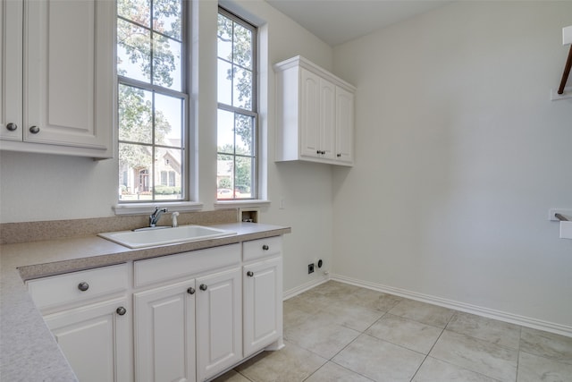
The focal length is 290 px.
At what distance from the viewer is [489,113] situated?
2652 millimetres

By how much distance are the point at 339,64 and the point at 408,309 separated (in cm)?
287

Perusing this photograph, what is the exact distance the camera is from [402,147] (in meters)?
3.16

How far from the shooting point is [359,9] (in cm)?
292

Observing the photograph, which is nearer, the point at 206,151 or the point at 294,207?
the point at 206,151

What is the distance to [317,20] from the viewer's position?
3117 mm

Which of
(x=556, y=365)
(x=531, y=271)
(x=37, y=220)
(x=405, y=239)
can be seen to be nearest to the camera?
(x=37, y=220)

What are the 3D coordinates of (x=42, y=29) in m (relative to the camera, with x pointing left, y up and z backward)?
(1.08, 0.71, -1.31)

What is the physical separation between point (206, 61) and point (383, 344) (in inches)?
100

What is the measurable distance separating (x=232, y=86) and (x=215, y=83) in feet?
1.19

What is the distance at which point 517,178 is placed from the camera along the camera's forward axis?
8.29ft

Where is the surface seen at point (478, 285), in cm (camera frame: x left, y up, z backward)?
(-178, -88, -272)

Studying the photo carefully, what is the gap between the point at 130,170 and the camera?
1984 mm

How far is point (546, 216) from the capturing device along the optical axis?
7.90 ft

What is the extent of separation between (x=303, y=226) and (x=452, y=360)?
176cm

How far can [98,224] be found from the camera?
1.73 meters

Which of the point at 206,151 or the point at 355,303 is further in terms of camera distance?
the point at 355,303

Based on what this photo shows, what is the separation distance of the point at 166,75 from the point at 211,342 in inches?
72.7

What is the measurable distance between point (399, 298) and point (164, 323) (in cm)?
248

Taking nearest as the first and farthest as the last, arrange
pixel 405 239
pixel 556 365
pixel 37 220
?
pixel 37 220
pixel 556 365
pixel 405 239

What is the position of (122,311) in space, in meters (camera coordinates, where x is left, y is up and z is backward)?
(0.72, -0.53, -1.30)

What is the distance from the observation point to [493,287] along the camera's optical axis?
265 cm

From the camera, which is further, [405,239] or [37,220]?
[405,239]
